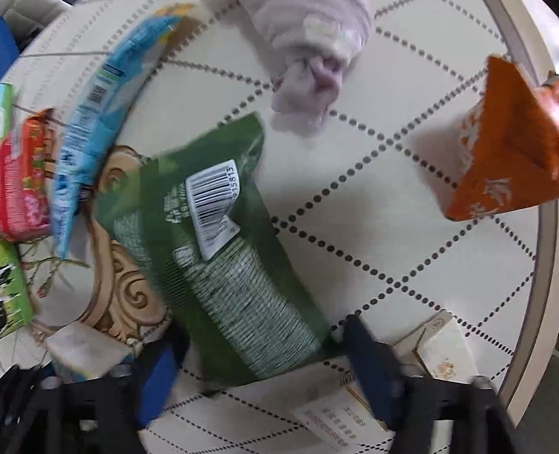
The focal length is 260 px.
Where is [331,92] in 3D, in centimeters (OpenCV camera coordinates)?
(1.6, -4.0, 6.9)

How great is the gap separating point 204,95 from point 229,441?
155 mm

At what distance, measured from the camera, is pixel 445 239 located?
71 millimetres

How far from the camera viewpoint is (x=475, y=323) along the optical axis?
0.072 m

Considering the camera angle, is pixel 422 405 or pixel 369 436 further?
pixel 369 436

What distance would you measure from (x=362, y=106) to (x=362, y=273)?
0.169ft

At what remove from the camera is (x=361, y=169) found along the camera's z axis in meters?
0.073

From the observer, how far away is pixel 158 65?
79mm

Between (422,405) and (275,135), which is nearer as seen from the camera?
(422,405)

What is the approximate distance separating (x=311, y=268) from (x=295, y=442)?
8.7cm

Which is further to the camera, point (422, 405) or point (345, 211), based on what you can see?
point (345, 211)

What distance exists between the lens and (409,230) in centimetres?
7.2

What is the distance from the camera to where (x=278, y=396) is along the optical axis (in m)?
0.089

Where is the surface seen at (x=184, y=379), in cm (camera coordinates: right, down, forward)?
(-4.3, 6.8, 9.7)

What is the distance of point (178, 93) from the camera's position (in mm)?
79

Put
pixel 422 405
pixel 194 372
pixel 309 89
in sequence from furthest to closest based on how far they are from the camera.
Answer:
pixel 194 372, pixel 309 89, pixel 422 405

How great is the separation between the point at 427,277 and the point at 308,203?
4.5 cm

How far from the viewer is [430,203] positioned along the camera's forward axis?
7.0cm

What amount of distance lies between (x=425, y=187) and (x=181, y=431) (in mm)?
161

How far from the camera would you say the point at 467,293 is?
0.071 metres

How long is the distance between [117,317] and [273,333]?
0.242 ft

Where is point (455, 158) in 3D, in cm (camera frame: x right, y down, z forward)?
(5.7, -2.4, 6.8)

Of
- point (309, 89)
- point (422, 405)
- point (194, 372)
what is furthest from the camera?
point (194, 372)
